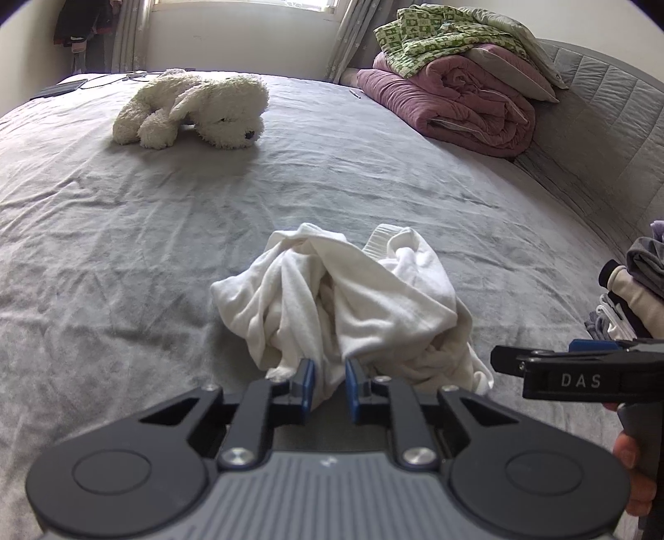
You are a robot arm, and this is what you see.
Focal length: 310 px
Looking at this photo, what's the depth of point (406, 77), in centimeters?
About 68.3 centimeters.

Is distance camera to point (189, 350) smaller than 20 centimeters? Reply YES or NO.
YES

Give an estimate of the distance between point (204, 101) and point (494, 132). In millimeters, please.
~806 millimeters

